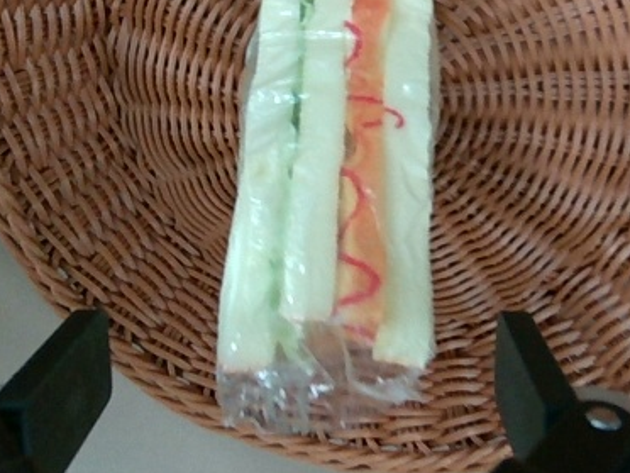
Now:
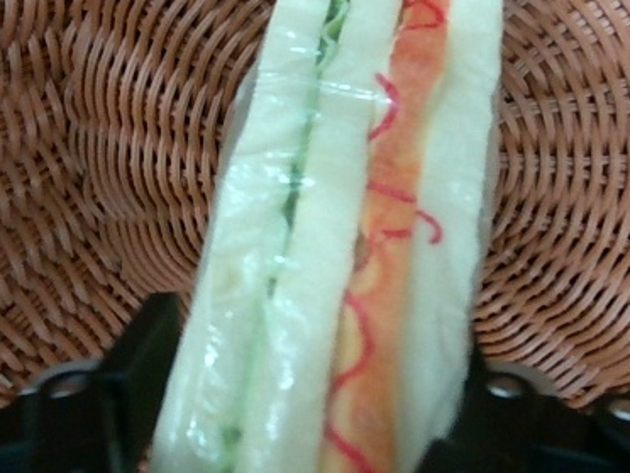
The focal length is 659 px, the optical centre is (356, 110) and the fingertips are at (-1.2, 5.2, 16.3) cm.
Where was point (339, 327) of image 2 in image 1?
[340, 189]
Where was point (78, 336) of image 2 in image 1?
[148, 275]
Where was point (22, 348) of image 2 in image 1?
[107, 285]
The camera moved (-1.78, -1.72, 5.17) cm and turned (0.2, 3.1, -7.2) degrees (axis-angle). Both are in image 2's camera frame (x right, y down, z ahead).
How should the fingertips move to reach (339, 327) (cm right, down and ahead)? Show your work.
Match in image 1: (340, 189)
Lens distortion: small
Corrected for the turn = (340, 189) rotated by (-0.2, -3.1, 7.2) degrees = (294, 187)
Disparity in y = 187 − 327 = -140 px
Pixels from centre = 187 − 110 = 77 px
Depth = (focal length × move down − pixels from centre × move ahead) ÷ disparity = (659 × (-1.72) − 77 × 5.17) ÷ (-140) = (-1133.48 − 398.09) ÷ (-140) = -1531.57 ÷ (-140) = 10.9 cm
Right of the camera = (x − centre x) × depth ÷ focal length = (339 − 356) × 10.9 ÷ 659 = -0.3 cm
Down from the camera = (y − centre y) × depth ÷ focal length = (327 − 110) × 10.9 ÷ 659 = 3.6 cm
From the fingertips = (right, down, depth) − fingertips = (-0.3, 3.6, 10.9) − (-1.2, 5.2, 16.3) = (0.9, -1.6, -5.4) cm
Would the fingertips close on that exact spot? no
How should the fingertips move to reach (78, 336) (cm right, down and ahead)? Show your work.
Match in image 1: (148, 275)
Lens distortion: small
Corrected for the turn = (148, 275) rotated by (-0.2, -3.1, 7.2) degrees = (88, 251)
Disparity in y = 251 − 336 = -85 px
Pixels from centre = 251 − 110 = 141 px
Depth = (focal length × move down − pixels from centre × move ahead) ÷ disparity = (659 × (-1.72) − 141 × 5.17) ÷ (-85) = (-1133.48 − 728.97) ÷ (-85) = -1862.45 ÷ (-85) = 21.9 cm
Right of the camera = (x − centre x) × depth ÷ focal length = (78 − 356) × 21.9 ÷ 659 = -9.2 cm
Down from the camera = (y − centre y) × depth ÷ focal length = (336 − 110) × 21.9 ÷ 659 = 7.5 cm
From the fingertips = (right, down, depth) − fingertips = (-9.2, 7.5, 21.9) − (-1.2, 5.2, 16.3) = (-8.0, 2.3, 5.6) cm
Would the fingertips close on that exact spot? no
